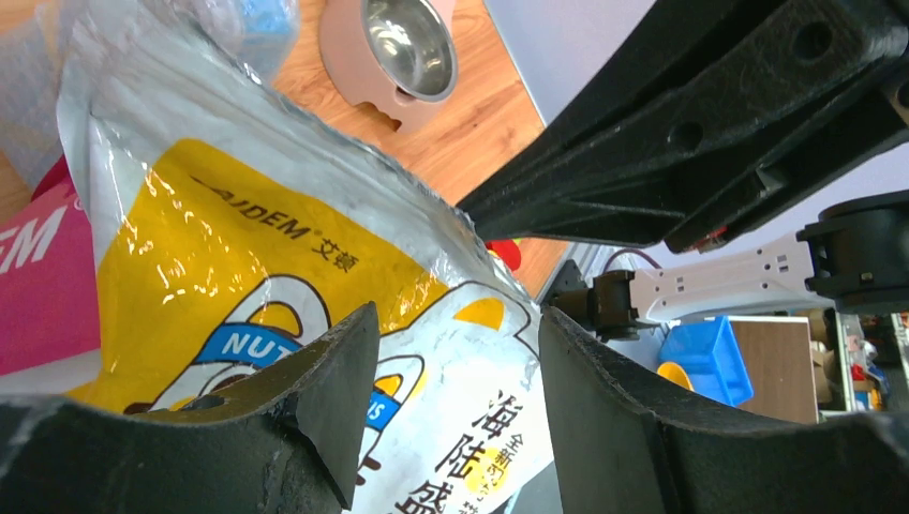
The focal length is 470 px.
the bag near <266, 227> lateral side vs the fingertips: left
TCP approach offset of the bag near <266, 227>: 2.4 centimetres
